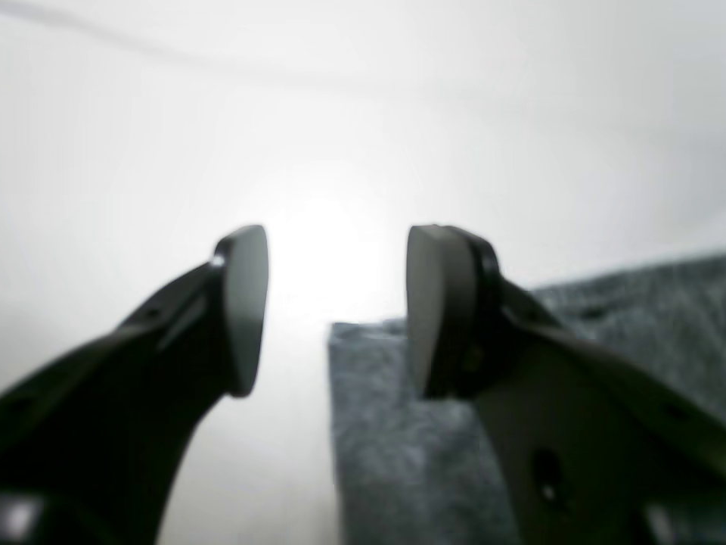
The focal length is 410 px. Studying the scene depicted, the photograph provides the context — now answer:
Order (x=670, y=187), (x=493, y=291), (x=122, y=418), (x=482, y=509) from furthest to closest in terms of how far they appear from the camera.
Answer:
(x=670, y=187) → (x=482, y=509) → (x=493, y=291) → (x=122, y=418)

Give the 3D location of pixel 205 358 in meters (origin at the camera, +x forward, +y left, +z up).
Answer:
(0.085, 0.034, -0.018)

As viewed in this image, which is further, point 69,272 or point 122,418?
point 69,272

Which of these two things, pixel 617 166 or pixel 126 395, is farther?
pixel 617 166

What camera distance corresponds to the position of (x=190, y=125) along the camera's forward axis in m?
0.322

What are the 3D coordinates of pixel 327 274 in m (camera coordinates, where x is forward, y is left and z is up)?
(0.240, 0.021, -0.001)

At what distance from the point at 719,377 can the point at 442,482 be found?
134 millimetres

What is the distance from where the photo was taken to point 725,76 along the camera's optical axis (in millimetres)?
275

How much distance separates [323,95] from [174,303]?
27.4cm

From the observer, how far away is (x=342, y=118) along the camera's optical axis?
0.301 m

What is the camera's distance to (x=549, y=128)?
10.69 inches

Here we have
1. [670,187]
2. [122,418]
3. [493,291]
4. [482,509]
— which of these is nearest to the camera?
[122,418]

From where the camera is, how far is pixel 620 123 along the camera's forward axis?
26.7 cm

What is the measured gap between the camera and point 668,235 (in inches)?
8.96

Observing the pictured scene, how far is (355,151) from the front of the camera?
28.3 centimetres

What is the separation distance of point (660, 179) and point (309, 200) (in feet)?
0.681

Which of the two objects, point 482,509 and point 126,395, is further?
point 482,509

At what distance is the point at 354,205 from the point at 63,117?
28.2cm

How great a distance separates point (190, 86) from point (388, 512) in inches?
13.83

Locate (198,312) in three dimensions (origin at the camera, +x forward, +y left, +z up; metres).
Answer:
(0.082, 0.034, -0.008)

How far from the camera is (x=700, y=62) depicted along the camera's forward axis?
28.3 cm

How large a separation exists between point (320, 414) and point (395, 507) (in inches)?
2.11

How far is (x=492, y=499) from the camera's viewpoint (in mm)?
173
